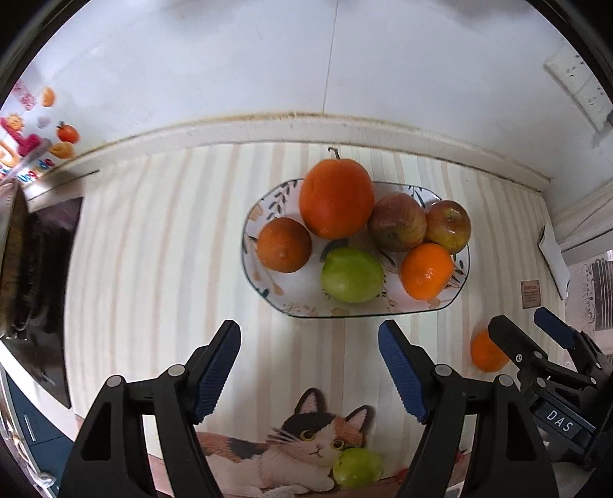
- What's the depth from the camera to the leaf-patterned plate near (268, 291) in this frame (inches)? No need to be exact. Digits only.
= 9
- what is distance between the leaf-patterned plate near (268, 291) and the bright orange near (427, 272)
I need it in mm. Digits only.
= 162
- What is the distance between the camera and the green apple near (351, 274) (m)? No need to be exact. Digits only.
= 0.21
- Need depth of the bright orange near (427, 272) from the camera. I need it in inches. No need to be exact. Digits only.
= 8
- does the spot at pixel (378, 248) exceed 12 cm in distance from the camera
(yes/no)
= Yes.
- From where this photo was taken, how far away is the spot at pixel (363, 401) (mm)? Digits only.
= 233
